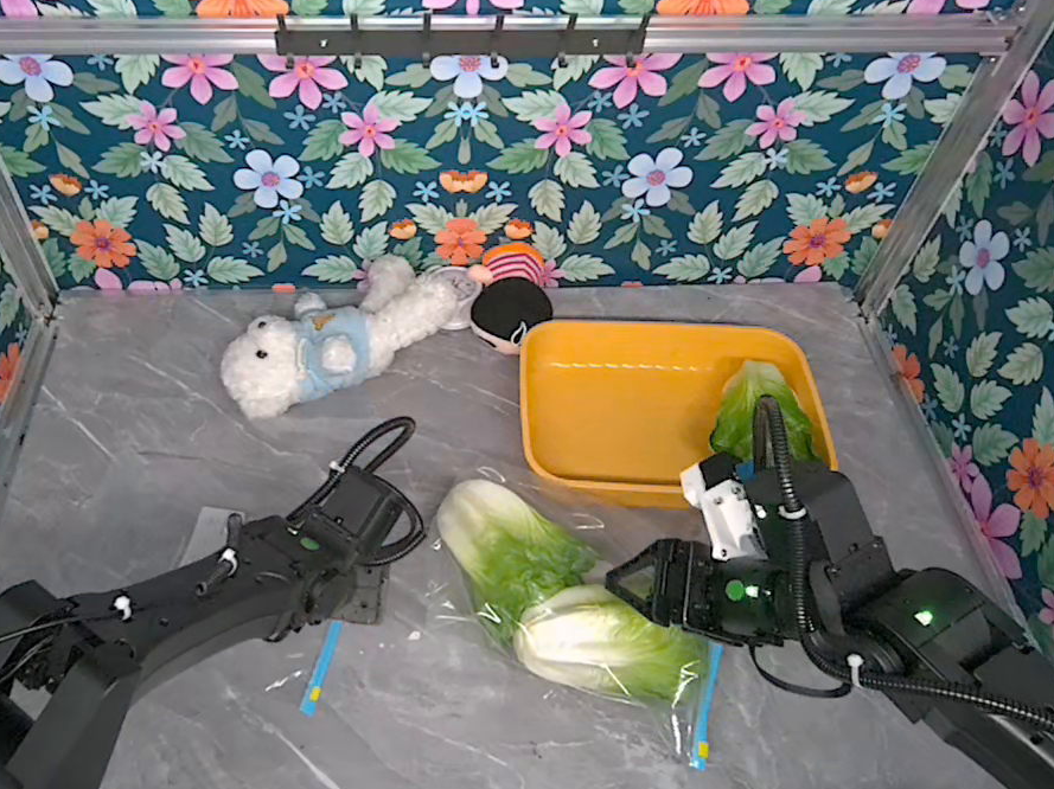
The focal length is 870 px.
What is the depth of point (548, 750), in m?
0.842
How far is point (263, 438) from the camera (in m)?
1.077
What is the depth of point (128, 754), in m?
0.846
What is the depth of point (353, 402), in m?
1.102
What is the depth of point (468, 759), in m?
0.839
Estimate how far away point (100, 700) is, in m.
0.445
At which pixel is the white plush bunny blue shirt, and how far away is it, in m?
(269, 365), 1.040 m
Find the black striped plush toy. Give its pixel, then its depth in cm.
(511, 295), 113.4 cm
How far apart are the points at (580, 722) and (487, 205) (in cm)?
64.4
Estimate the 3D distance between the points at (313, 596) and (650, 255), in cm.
77.0
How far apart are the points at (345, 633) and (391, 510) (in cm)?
24.1
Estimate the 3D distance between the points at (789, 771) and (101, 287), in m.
1.044
